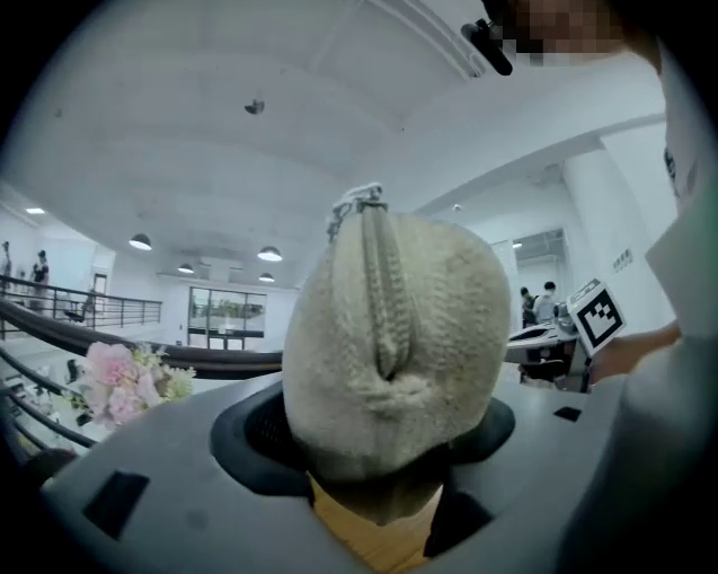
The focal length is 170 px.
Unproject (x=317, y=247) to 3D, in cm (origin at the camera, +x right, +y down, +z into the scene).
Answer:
(-101.3, -95.8, 404.1)

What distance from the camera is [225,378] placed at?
34.0 cm

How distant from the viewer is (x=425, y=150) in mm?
1463

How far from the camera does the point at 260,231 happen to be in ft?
12.82

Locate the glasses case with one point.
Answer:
(393, 337)

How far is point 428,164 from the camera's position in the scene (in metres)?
1.43

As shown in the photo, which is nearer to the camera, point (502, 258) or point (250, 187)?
point (502, 258)

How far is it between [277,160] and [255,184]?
0.72 m

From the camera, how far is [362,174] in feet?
8.30

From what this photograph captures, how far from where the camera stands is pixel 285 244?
4.52 metres

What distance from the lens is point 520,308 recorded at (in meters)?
2.00

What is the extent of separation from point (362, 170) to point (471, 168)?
198.1cm

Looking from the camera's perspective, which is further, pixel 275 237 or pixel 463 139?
pixel 275 237

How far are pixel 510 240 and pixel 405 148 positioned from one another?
2163 mm

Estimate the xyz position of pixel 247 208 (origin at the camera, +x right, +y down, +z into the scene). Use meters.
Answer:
(-2.412, -1.695, 3.143)

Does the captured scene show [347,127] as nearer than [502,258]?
Yes

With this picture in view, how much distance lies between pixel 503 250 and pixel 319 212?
3672mm

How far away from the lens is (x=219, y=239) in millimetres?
3880
